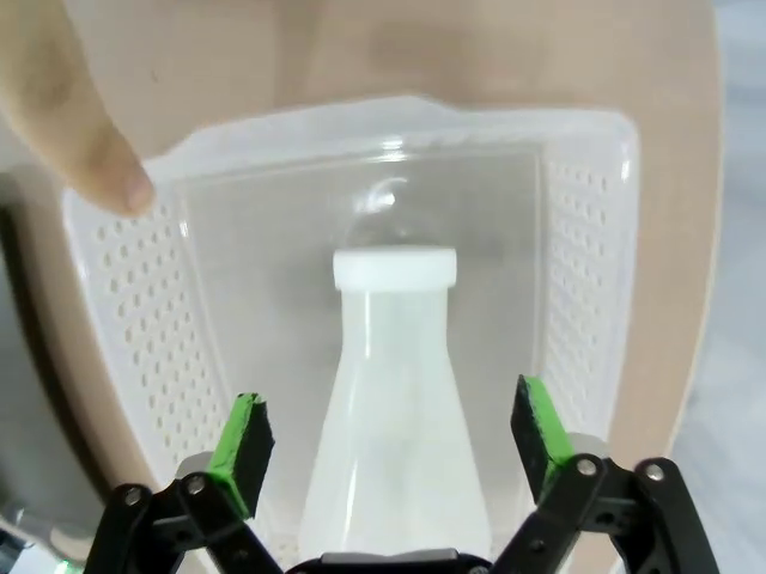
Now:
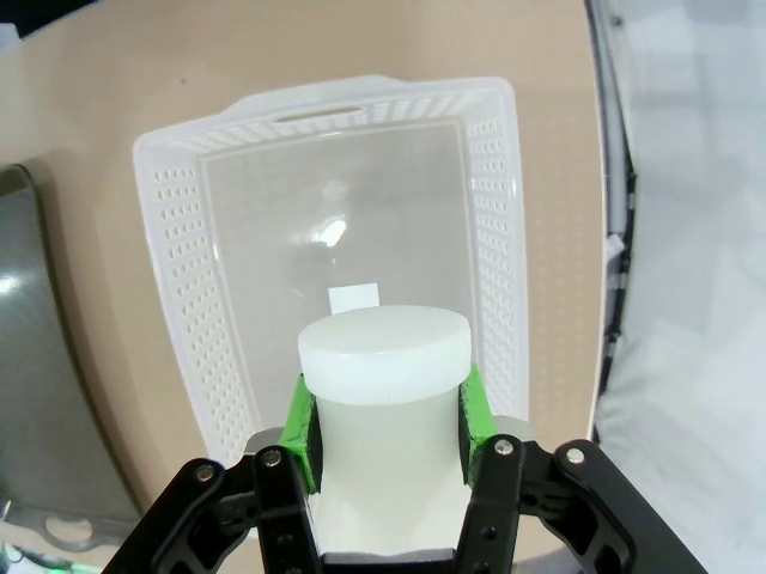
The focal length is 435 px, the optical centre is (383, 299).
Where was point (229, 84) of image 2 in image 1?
[211, 83]
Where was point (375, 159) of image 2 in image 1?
[412, 198]
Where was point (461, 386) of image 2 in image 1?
moved
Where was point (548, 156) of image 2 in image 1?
[653, 206]
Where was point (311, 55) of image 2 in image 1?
[325, 42]
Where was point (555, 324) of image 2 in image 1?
[625, 416]
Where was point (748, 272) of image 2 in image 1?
out of view
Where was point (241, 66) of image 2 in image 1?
[227, 58]
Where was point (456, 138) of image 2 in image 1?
[531, 173]
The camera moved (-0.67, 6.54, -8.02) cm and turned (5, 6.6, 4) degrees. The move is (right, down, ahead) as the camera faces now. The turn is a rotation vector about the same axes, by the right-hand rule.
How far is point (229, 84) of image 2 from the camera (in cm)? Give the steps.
Same point in image 1: (211, 83)
Lens distortion: too large to triangulate
Depth ≈ 26.4 cm
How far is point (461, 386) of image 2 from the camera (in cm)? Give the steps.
Same point in image 1: it moved, so can't triangulate
Depth ≈ 13.5 cm
